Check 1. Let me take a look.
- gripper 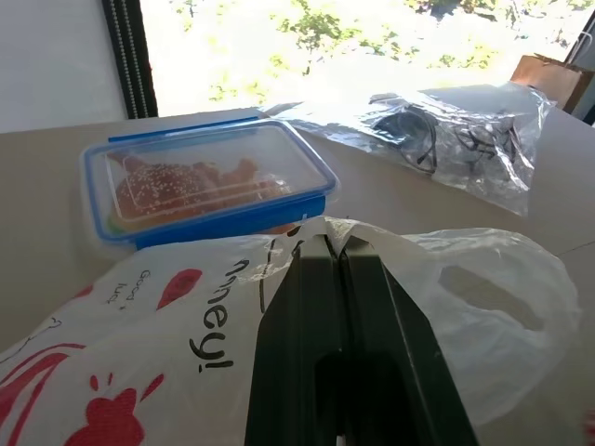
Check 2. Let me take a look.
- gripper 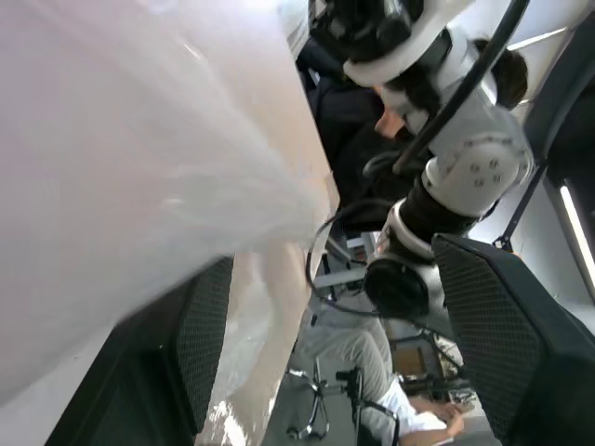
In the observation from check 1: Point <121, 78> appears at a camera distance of 0.825 metres.
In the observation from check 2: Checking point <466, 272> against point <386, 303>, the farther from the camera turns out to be point <386, 303>.
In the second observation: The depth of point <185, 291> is 0.071 metres.
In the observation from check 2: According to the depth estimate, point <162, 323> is 0.063 metres from the camera.
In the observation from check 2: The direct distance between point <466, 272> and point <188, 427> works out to 0.066 metres.
